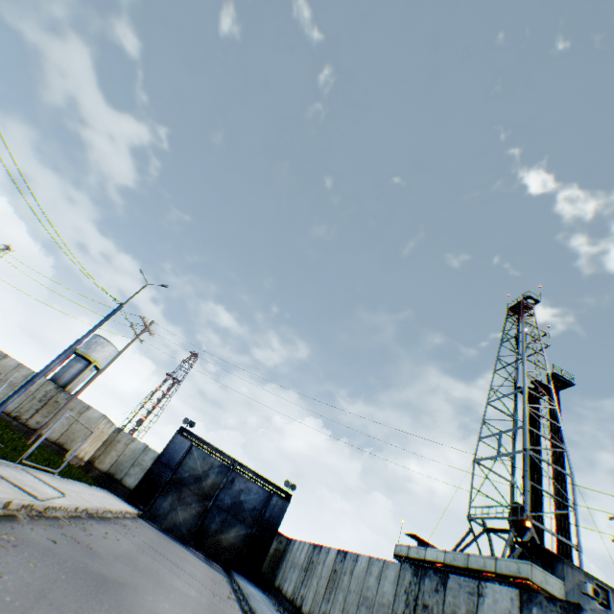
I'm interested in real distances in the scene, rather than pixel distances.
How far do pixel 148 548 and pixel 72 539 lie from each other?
6146mm

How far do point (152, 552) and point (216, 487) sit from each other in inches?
522

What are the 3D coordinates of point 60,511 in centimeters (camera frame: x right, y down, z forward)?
(-765, 636, 954)

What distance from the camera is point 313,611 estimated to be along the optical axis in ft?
46.6

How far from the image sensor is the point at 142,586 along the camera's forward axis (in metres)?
7.61

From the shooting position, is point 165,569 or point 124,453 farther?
point 124,453

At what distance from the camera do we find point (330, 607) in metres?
13.0

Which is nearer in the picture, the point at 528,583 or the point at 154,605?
the point at 154,605

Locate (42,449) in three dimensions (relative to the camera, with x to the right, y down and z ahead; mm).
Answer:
(-14461, 7795, 16797)

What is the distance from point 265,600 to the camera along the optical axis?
55.2ft

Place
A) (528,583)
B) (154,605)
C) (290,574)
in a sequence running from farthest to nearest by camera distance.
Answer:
(290,574), (528,583), (154,605)

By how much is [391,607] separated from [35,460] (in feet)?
53.1

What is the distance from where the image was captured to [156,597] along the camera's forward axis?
7.50m

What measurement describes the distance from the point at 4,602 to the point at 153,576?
680 centimetres

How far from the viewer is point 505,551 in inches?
781

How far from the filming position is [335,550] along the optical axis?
15.5m

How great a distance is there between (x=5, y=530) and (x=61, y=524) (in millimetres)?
3236

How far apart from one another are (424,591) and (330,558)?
8.22 meters

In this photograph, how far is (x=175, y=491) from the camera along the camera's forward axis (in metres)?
23.7

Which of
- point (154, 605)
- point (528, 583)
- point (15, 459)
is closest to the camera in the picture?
point (154, 605)

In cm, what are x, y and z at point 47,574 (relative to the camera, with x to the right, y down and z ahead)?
(-445, 459, 527)

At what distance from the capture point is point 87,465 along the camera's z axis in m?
23.0

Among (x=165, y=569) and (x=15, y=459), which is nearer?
(x=165, y=569)
